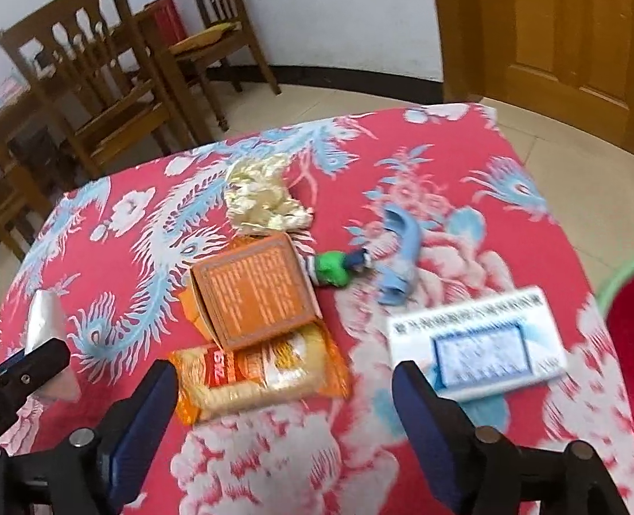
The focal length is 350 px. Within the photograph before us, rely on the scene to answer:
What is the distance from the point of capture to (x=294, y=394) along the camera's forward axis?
0.166 m

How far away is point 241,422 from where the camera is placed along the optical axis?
0.174m

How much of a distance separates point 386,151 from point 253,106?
5.419 ft

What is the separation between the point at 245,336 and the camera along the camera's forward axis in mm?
157

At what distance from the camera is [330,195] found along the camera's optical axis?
0.909 ft

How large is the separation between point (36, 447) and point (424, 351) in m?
0.285

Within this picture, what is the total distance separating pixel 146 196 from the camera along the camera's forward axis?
34.8 centimetres

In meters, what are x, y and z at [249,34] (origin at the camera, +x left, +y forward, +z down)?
(0.312, 1.480, -1.119)

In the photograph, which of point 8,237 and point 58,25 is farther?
point 8,237

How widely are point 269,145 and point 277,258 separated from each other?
22.3 cm

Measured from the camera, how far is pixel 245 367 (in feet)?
0.564

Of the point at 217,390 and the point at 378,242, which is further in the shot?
the point at 378,242

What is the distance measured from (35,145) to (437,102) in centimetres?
201.0

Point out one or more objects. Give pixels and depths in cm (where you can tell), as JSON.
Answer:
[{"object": "orange box", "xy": [255, 295], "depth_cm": 15.8}, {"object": "door", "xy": [561, 2]}, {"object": "noodle packet", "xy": [257, 372], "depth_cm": 16.9}, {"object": "crumpled pale wrapper", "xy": [263, 194], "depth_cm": 23.5}]

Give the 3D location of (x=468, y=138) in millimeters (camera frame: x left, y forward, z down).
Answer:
(-141, 292, -110)

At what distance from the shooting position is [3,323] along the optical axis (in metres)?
0.277

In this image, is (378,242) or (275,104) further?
(275,104)

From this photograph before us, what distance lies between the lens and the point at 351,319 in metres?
0.203
